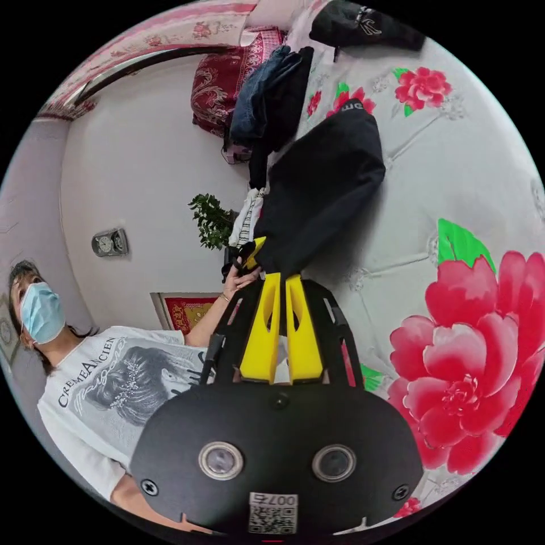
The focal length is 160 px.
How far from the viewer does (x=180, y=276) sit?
1.587 meters

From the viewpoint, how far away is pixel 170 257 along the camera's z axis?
1.488 metres

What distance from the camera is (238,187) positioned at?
1437mm

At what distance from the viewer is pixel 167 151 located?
109.7 cm

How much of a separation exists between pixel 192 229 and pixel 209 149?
851mm

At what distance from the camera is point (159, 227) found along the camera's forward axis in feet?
4.455

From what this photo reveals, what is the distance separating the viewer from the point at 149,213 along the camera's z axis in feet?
4.191

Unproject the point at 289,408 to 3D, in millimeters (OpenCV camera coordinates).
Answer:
(6, 43, 41)

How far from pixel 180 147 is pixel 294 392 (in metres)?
1.973

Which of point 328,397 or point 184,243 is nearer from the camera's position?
point 328,397

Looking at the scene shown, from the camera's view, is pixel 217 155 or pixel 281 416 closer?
pixel 281 416

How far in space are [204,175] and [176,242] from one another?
741mm

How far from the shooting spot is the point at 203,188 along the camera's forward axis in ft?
4.445

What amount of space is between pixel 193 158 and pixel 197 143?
17.3cm

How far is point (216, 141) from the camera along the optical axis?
1.201 m

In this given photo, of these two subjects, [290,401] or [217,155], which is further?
[217,155]

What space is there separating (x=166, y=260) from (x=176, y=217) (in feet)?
1.561

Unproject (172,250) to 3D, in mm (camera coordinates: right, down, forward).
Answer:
(-1044, -291, 1472)

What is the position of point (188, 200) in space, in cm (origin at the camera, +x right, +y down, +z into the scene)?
(-83.2, -77.7, 135.4)

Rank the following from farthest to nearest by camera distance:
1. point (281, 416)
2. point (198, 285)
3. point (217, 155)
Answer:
point (198, 285)
point (217, 155)
point (281, 416)

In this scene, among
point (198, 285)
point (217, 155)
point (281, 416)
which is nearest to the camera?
point (281, 416)

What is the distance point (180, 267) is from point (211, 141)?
4.496 ft

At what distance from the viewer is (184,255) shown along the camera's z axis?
1.523m
